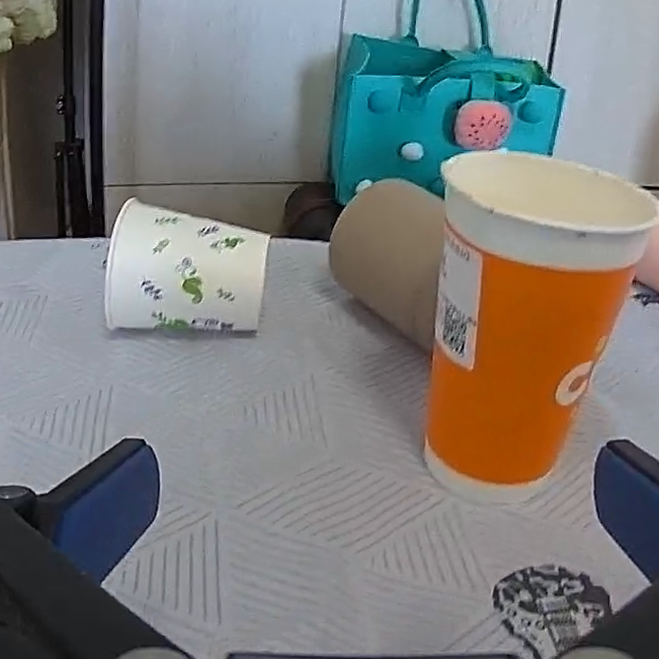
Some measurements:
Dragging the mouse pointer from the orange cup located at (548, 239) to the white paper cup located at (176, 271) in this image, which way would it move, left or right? Left.
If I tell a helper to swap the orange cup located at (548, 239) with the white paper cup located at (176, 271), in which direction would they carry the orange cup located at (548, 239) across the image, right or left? Left.
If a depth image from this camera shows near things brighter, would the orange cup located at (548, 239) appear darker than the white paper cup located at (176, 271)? No.
